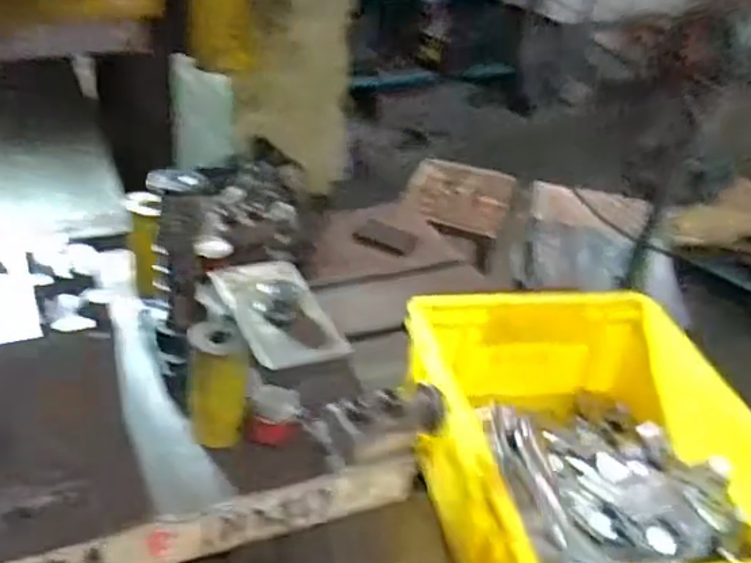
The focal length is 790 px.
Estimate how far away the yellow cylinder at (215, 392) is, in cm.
60.2
